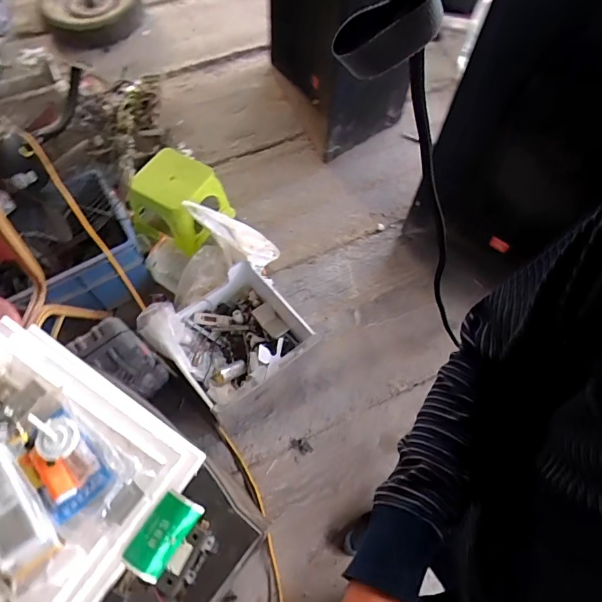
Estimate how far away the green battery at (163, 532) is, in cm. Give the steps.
Edges: (188, 499), (135, 575)
True span ≈ 10.2 cm
Apparent span = √((188 − 135)² + (575 − 499)²) = 93 px
Focal length ≈ 450 px
Depth = focal length × true span ÷ apparent span = 450 × 10.2 ÷ 93 = 49.4 cm
